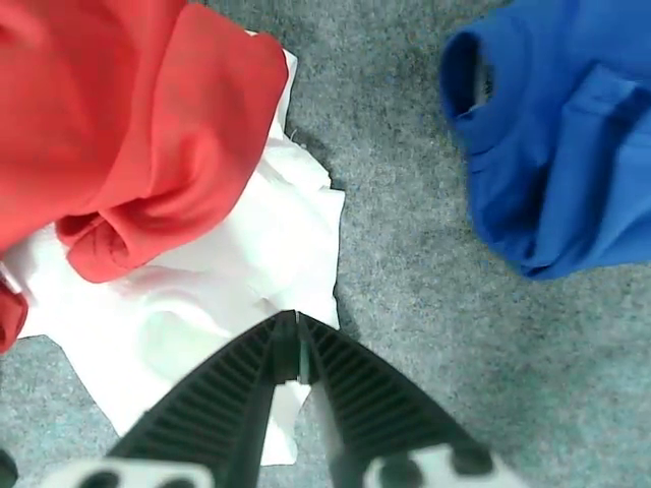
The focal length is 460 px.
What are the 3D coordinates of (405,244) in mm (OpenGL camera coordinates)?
(40, 0, -229)

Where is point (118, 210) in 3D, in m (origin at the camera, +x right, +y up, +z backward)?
(-0.057, 0.009, -0.126)

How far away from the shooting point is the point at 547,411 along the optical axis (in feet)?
0.812

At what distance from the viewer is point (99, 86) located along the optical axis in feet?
0.412

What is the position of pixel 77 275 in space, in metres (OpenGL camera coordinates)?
(-0.077, -0.009, -0.143)

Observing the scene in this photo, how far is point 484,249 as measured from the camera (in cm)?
22.8

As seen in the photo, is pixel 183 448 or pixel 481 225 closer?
pixel 183 448

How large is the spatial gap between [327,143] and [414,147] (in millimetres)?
41

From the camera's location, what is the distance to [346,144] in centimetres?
21.7

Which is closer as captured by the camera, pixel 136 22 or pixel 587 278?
pixel 136 22

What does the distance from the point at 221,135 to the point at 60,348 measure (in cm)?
18.8

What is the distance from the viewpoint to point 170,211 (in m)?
0.131

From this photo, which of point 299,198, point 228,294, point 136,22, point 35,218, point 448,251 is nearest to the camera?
point 35,218

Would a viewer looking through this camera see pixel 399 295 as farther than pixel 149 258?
Yes

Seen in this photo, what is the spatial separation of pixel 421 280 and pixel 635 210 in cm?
9.9

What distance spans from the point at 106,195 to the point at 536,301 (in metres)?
0.204

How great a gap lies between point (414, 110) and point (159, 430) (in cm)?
17.6

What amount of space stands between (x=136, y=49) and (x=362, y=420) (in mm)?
117

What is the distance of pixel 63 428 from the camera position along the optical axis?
0.260 meters

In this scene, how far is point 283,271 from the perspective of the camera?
0.206 meters

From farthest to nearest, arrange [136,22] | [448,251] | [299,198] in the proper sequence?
[448,251], [299,198], [136,22]

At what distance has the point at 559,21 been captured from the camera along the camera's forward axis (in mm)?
195

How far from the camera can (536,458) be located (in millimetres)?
254
